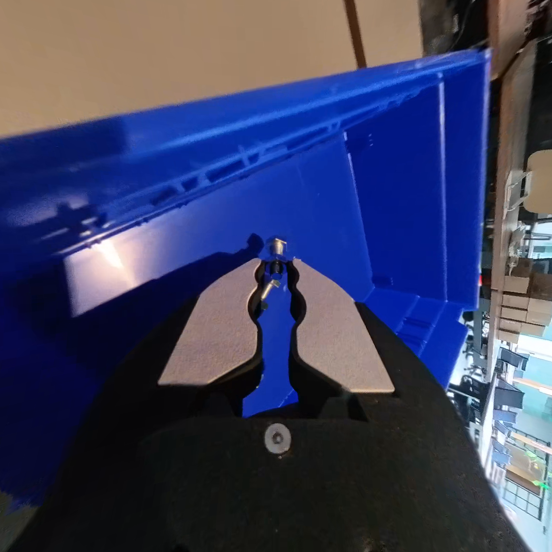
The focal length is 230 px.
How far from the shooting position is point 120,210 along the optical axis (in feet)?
0.23

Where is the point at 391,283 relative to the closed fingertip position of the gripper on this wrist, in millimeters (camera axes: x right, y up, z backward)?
(140, -20, -138)

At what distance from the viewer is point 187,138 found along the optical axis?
1.51 inches

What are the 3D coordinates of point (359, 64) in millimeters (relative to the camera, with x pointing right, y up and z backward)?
(82, 208, -227)

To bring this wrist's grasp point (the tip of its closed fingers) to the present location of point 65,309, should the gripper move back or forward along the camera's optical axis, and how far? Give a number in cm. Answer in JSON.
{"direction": "back", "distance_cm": 3.8}

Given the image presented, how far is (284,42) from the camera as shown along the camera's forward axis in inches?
6.57

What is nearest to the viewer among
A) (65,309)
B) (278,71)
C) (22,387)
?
(22,387)

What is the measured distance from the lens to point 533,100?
1.41m

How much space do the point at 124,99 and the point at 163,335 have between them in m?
0.12

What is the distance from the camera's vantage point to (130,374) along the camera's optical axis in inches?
2.53

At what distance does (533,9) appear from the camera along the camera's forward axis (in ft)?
7.28

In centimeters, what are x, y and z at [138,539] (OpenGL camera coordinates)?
(-2.2, -4.2, -3.7)

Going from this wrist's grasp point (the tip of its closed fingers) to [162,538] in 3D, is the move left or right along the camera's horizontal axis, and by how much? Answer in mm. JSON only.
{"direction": "left", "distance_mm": 18}

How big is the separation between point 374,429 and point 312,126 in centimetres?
9.3

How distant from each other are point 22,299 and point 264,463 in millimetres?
117

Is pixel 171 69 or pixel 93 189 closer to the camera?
pixel 93 189

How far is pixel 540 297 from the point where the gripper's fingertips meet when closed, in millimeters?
2516

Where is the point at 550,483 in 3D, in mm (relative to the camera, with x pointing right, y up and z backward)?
(4677, -3523, -3939)

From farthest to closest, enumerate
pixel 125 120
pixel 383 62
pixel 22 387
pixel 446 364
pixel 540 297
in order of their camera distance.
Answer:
pixel 540 297 > pixel 383 62 > pixel 446 364 > pixel 22 387 > pixel 125 120

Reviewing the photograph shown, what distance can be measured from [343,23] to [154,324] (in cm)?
29.1

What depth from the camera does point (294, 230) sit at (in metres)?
0.19

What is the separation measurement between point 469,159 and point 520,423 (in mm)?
7081

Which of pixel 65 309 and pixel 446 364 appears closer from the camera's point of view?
pixel 65 309

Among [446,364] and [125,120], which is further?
[446,364]

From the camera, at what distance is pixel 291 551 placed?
36 mm

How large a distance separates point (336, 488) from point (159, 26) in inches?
7.62

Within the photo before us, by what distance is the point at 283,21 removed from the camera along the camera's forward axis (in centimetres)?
16.4
